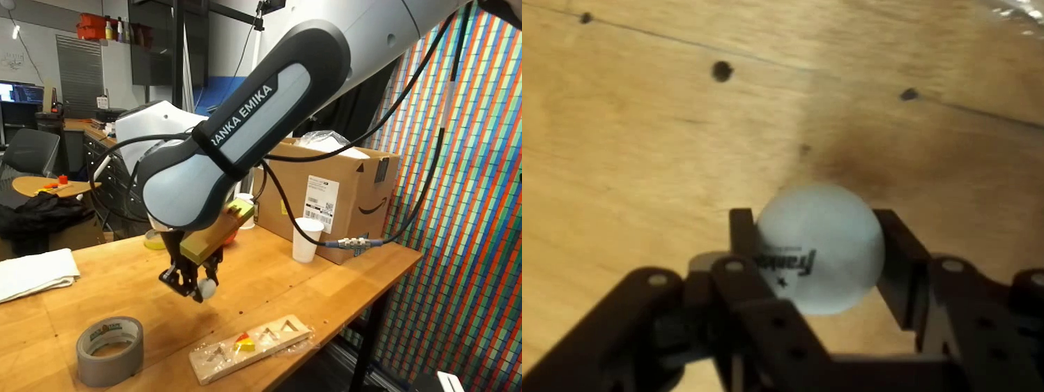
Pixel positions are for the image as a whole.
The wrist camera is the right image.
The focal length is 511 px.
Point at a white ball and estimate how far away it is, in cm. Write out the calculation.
Location: (833, 242)
Edges: (772, 199), (866, 293)
Apparent span = √((866 − 772)² + (293 − 199)²) = 133 px
True span ≈ 3.8 cm
Depth = focal length × true span ÷ apparent span = 511 × 3.8 ÷ 133 = 14.6 cm
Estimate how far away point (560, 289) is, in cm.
27.6
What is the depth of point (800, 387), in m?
0.078
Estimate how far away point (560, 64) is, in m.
0.246
